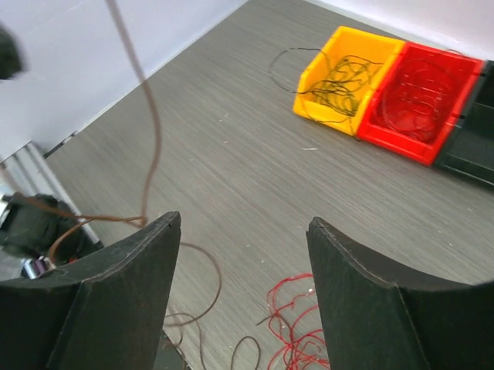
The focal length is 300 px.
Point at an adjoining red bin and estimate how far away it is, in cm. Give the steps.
Location: (414, 109)
Endpoints: (393, 150), (443, 50)
Size in pixels = √((443 - 393)² + (150 - 50)²) = 112 px
True size ≈ 18.0 cm
Depth = focal length × true size / size in pixels = 300 × 18.0 / 112 = 48.2 cm
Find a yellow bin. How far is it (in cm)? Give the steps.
Location: (338, 84)
Endpoints: (319, 121), (368, 32)
Size in pixels = √((368 - 319)² + (121 - 32)²) = 102 px
True size ≈ 18.5 cm
Depth = focal length × true size / size in pixels = 300 × 18.5 / 102 = 54.4 cm
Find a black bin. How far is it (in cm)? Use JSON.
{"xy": [467, 152], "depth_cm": 47.1}
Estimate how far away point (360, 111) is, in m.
0.477
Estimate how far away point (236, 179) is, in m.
0.532
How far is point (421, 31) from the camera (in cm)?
61.2
